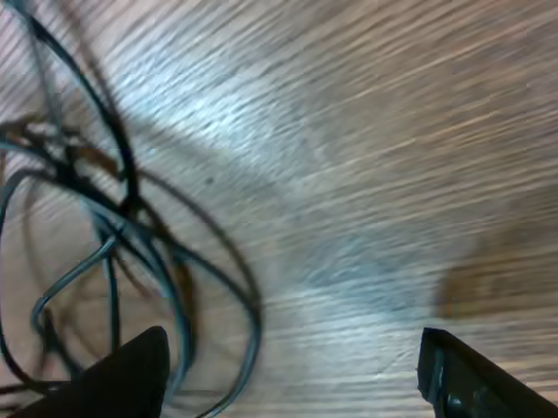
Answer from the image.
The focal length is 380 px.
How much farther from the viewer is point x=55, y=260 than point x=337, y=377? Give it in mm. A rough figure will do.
45 millimetres
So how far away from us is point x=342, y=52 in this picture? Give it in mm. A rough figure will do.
83 millimetres
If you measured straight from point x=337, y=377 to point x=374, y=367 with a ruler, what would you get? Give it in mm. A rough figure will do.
15 millimetres
